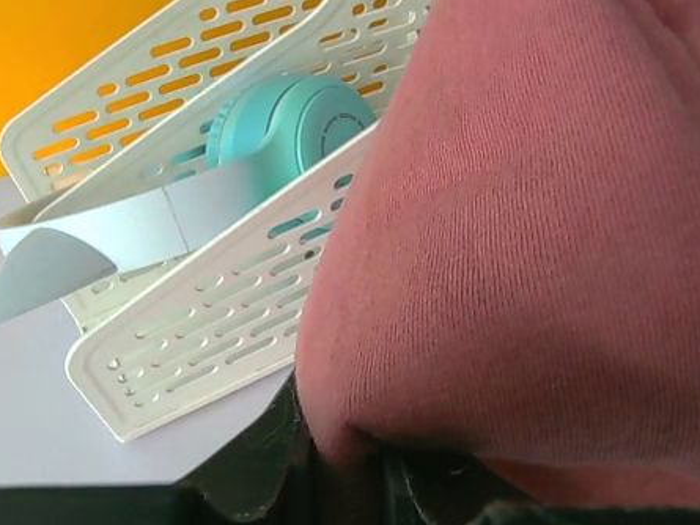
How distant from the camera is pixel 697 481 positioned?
113 mm

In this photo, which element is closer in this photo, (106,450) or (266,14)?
(106,450)

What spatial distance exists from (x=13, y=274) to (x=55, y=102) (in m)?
0.15

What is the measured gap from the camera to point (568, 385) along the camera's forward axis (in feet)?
0.34

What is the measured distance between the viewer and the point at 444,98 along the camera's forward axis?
0.12 metres

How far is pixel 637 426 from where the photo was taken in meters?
0.11

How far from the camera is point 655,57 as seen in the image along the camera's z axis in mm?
118

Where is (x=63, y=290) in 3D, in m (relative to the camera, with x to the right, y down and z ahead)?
(-0.110, 0.011, 0.234)

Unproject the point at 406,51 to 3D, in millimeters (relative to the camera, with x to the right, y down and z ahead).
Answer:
(30, -113, 336)

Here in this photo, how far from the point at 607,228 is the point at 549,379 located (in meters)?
0.03

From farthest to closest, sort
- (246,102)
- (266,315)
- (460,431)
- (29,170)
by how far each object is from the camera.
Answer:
(29,170) → (266,315) → (246,102) → (460,431)

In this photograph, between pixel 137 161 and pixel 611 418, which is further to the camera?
pixel 137 161

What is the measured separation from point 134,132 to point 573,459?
34.1 centimetres

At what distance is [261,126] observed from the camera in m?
0.26

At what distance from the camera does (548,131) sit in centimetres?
11.2

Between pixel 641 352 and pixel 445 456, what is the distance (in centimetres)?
4.1

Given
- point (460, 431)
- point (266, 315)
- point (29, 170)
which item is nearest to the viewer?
point (460, 431)

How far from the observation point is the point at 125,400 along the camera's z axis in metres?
0.28

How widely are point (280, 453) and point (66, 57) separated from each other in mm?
373

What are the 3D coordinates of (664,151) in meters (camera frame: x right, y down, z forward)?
(0.054, -0.019, 0.107)

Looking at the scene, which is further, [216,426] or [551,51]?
[216,426]

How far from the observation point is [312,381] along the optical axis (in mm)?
107

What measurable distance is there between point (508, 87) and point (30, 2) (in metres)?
0.34
